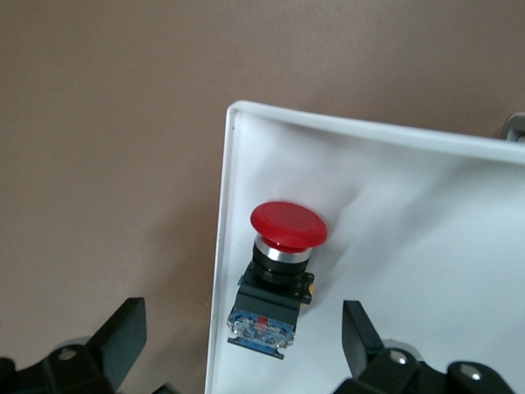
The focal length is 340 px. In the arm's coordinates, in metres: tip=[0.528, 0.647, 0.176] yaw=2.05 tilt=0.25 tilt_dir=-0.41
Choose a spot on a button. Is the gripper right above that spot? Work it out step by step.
Button: pixel (280, 276)
Going straight down, the gripper lands at: (251, 297)
Error right in the image ≈ 0.014 m
Error up in the image ≈ 0.010 m
Image right, in the arm's axes = (cos(yaw), sin(yaw)) = (cos(2.05), sin(2.05)) = (-0.461, 0.887)
Image up, in the arm's axes = (-sin(yaw), cos(yaw)) = (-0.887, -0.461)
Move = error right * image right + error up * image up = 0.014 * (-0.461, 0.887) + 0.010 * (-0.887, -0.461) = (-0.015, 0.008) m
New position = tip + move = (0.528, 0.647) + (-0.015, 0.008) = (0.513, 0.655) m
Length of the move = sqrt((-0.015)^2 + 0.008^2) = 0.017 m
Lined up (within 0.02 m)? 0.017 < 0.02, so yes
